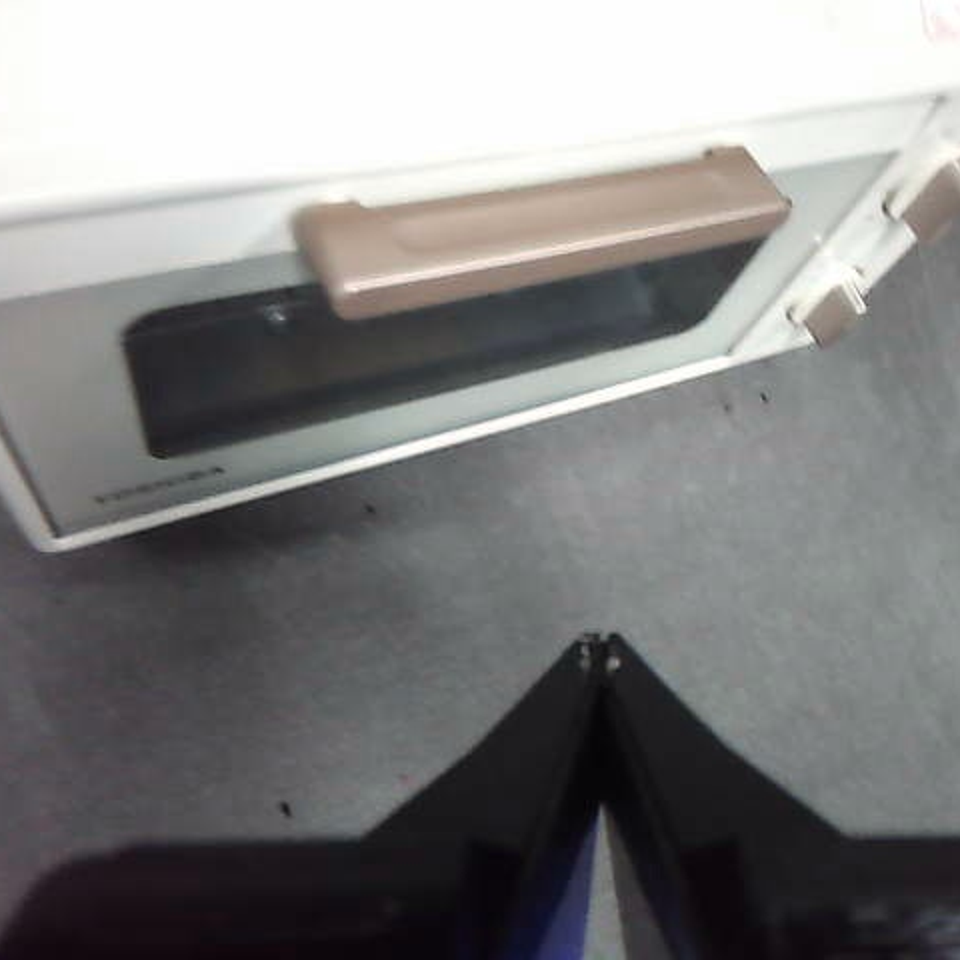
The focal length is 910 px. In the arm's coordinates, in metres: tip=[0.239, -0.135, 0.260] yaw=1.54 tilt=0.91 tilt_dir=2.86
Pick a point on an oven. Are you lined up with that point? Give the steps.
Oven: pixel (447, 121)
Going straight down, the gripper lands at: (398, 887)
Gap right in the image ≈ -0.028 m, ignoring height (the point only appears right of the landing spot because of the viewpoint)
Gap up in the image ≈ 0.148 m
Image right, in the arm's axes = (cos(yaw), sin(yaw)) = (cos(1.54), sin(1.54)) = (0.031, 1.000)
Image up, in the arm's axes = (-sin(yaw), cos(yaw)) = (-1.000, 0.031)
Move = gap right × image right + gap up × image up = -0.028 × (0.031, 1.000) + 0.148 × (-1.000, 0.031) = (-0.149, -0.023) m
New position = tip + move = (0.239, -0.135) + (-0.149, -0.023) = (0.090, -0.158) m
Length of the move = √((-0.149)² + (-0.023)²) = 0.151 m
Lined up (within 0.02 m)? 0.151 ≥ 0.02, so no
